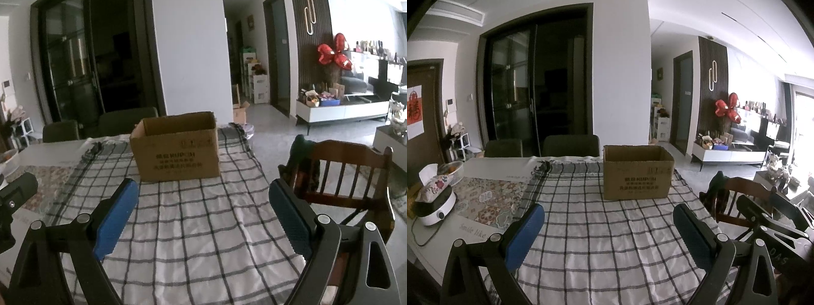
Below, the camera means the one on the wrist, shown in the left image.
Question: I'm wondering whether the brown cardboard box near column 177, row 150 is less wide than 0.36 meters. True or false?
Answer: True

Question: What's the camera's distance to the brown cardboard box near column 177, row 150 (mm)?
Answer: ~475 millimeters

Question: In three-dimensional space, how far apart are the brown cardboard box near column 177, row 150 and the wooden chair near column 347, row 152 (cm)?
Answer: ~50.6 centimeters

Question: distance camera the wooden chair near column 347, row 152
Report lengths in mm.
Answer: ~441 millimeters

